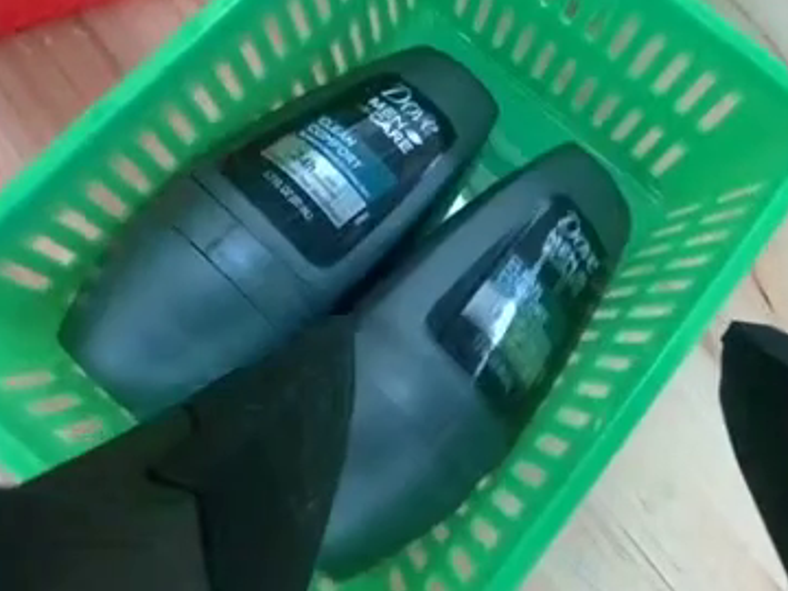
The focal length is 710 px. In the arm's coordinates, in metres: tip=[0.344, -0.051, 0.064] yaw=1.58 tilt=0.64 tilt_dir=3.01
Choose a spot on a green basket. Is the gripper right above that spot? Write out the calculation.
Green basket: pixel (732, 121)
Spot straight below the gripper: (507, 363)
Gap right in the picture ≈ 0.051 m
Gap up in the picture ≈ 0.054 m
Picture right, in the arm's axes = (cos(yaw), sin(yaw)) = (cos(1.58), sin(1.58)) = (-0.009, 1.000)
Picture up, in the arm's axes = (-sin(yaw), cos(yaw)) = (-1.000, -0.009)
Move = gap right × picture right + gap up × picture up = 0.051 × (-0.009, 1.000) + 0.054 × (-1.000, -0.009) = (-0.054, 0.051) m
New position = tip + move = (0.344, -0.051) + (-0.054, 0.051) = (0.290, 0.000) m
Length of the move = √((-0.054)² + 0.051²) = 0.074 m
Lined up (within 0.02 m)? 0.074 ≥ 0.02, so no
